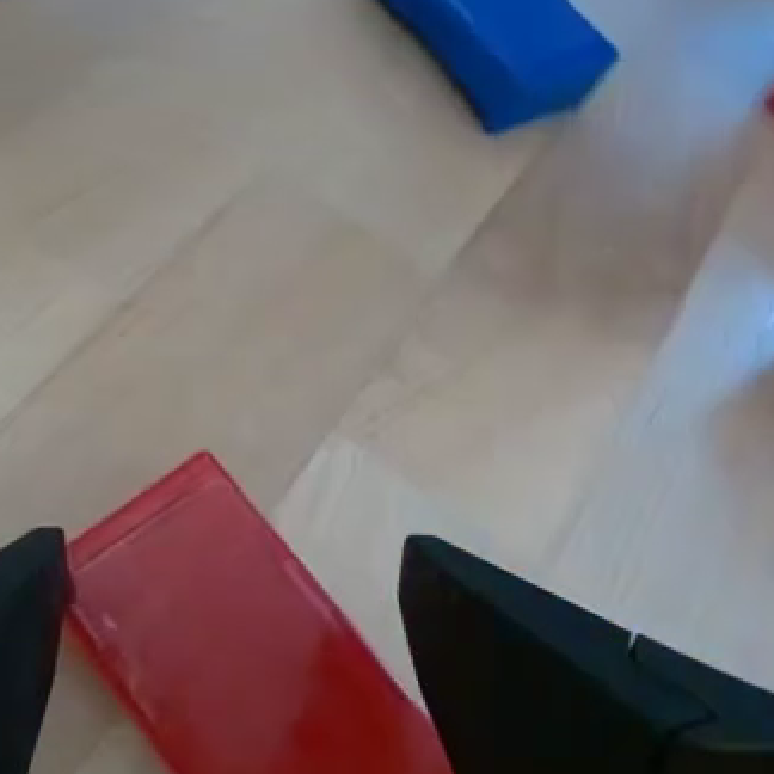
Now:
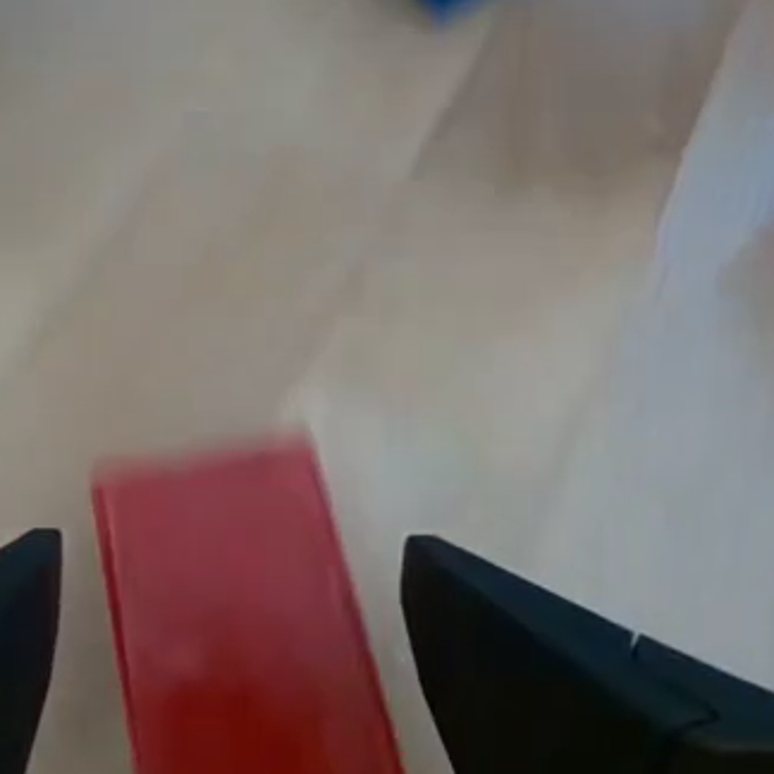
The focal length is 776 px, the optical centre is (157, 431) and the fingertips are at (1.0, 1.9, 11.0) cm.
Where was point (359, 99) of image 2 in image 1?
[413, 187]
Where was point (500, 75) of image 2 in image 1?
[537, 195]
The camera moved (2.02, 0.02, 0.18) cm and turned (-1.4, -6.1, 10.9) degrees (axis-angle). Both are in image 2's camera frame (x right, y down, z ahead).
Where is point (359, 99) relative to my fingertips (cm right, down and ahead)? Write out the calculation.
Same point in image 1: (413, 187)
Lens distortion: small
Without the rotation = (413, 187) rotated by (1.4, 6.1, -10.9) degrees = (454, 102)
Shift in x = 454 − 359 = 95 px
Pixels from centre = 454 − 157 = 297 px
Depth = (focal length × move right − pixels from centre × move ahead) ÷ shift = (776 × 2.02 − 297 × 0.18) ÷ 95 = (1567.52 − 53.46) ÷ 95 = 1514.06 ÷ 95 = 15.9 cm
Right of the camera = (x − centre x) × depth ÷ focal length = (359 − 157) × 15.9 ÷ 776 = 4.1 cm
Down from the camera = (y − centre y) × depth ÷ focal length = (99 − 431) × 15.9 ÷ 776 = -6.8 cm
Offset = (right, down, depth) − fingertips = (4.1, -6.8, 15.9) − (1.0, 1.9, 11.0) = (3.1, -8.7, 4.9) cm
Would closing now pinch that exact spot? no
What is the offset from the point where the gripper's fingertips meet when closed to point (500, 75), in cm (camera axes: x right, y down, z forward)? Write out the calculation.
Same point in image 1: (537, 195)
Lens distortion: small
Without the rotation = (537, 195) rotated by (1.4, 6.1, -10.9) degrees = (591, 79)
Shift in x = 591 − 500 = 91 px
Pixels from centre = 591 − 157 = 434 px
Depth = (focal length × move right − pixels from centre × move ahead) ÷ shift = (776 × 2.02 − 434 × 0.18) ÷ 91 = (1567.52 − 78.12) ÷ 91 = 1489.4 ÷ 91 = 16.4 cm
Right of the camera = (x − centre x) × depth ÷ focal length = (500 − 157) × 16.4 ÷ 776 = 7.2 cm
Down from the camera = (y − centre y) × depth ÷ focal length = (75 − 431) × 16.4 ÷ 776 = -7.5 cm
Offset = (right, down, depth) − fingertips = (7.2, -7.5, 16.4) − (1.0, 1.9, 11.0) = (6.2, -9.4, 5.4) cm
Would closing now pinch that exact spot? no
